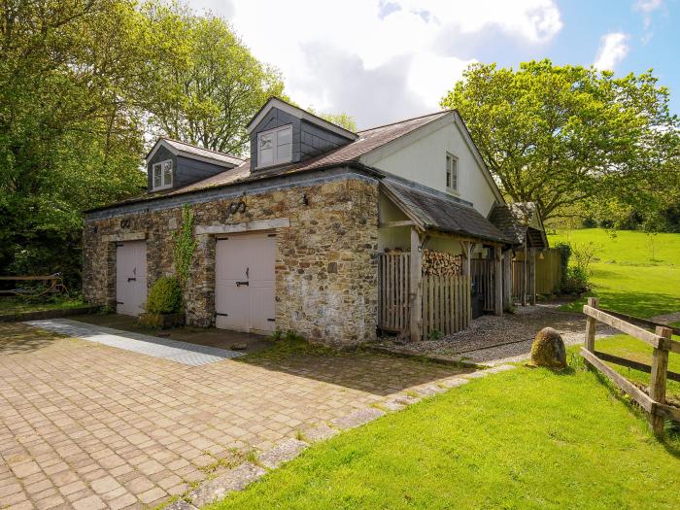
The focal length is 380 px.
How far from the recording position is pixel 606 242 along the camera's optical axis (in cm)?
4400

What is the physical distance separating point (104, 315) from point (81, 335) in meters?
4.56

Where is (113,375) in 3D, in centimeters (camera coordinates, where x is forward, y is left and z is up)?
(650, 391, -207)

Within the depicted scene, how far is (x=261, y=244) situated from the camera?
9938mm

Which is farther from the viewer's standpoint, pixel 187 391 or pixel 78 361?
pixel 78 361

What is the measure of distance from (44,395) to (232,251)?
5807mm

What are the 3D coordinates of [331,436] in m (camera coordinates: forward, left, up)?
(3.96, 0.09, -1.91)

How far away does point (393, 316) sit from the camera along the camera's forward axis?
8852 millimetres

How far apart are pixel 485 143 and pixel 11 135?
22012mm

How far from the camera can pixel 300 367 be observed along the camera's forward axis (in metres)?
6.94

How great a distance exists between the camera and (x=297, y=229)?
8.89 meters

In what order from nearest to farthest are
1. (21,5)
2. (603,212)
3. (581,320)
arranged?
(581,320) < (21,5) < (603,212)

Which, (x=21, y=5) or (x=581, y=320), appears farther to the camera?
(x=21, y=5)

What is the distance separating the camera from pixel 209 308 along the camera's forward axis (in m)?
11.0

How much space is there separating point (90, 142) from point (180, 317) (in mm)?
12905

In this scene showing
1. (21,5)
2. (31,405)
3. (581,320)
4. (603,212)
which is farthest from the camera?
(603,212)

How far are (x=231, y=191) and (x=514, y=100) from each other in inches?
684

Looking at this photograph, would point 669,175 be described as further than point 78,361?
Yes

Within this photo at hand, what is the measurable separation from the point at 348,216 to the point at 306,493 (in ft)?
19.1

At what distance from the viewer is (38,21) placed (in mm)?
16562

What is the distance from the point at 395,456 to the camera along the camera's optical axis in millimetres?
3574

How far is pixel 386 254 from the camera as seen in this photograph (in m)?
8.94

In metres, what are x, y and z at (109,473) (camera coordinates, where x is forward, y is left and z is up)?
(3.40, 2.08, -1.97)
